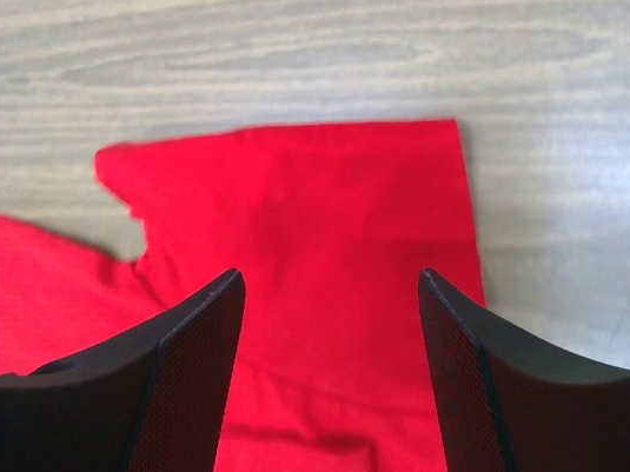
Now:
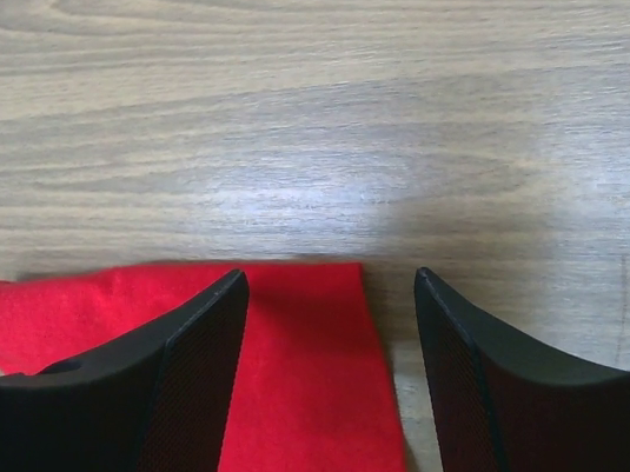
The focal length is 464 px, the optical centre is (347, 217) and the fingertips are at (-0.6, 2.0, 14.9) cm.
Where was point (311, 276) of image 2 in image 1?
[410, 136]
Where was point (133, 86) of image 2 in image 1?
out of view
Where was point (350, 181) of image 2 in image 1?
[448, 53]
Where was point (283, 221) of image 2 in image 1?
[389, 88]
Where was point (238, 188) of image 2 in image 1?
[350, 63]
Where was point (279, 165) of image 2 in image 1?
[387, 42]
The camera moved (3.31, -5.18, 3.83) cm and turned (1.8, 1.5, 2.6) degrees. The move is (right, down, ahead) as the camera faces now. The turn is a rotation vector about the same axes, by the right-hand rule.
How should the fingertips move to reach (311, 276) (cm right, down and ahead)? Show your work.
Same point in image 1: (410, 136)
Lens distortion: small
Corrected for the turn = (410, 136) rotated by (-1.8, -1.5, -2.6) degrees = (394, 149)
Parallax in y = 149 − 276 = -127 px
Pixels from centre = 149 − 217 = -68 px
Depth = (focal length × move down − pixels from centre × move ahead) / parallax = (464 × (-5.18) − (-68) × 3.83) / (-127) = (-2403.52 − (-260.44)) / (-127) = -2143.08 / (-127) = 16.9 cm
Right of the camera = (x − centre x) × depth / focal length = (311 − 347) × 16.9 / 464 = -1.3 cm
Down from the camera = (y − centre y) × depth / focal length = (276 − 217) × 16.9 / 464 = 2.1 cm
Offset = (right, down, depth) − fingertips = (-1.3, 2.1, 16.9) − (-0.6, 2.0, 14.9) = (-0.7, 0.1, 2.0) cm
Between the fingers? maybe
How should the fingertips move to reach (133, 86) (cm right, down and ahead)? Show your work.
Same point in image 1: out of view, so can't triangulate
Depth ≈ 18.0 cm
Right of the camera ≈ -8.4 cm
Down from the camera ≈ -5.2 cm
Offset = (right, down, depth) − fingertips = (-8.4, -5.2, 18.0) − (-0.6, 2.0, 14.9) = (-7.8, -7.2, 3.1) cm
Between the fingers? no
